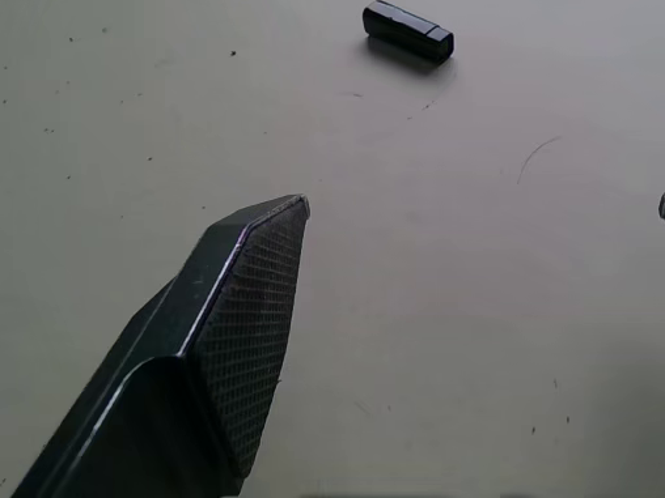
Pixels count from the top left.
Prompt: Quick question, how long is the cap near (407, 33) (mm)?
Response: I'd guess 34 millimetres.

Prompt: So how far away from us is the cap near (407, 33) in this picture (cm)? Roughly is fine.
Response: Close to 17 centimetres.

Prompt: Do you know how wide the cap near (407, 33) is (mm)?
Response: roughly 11 millimetres

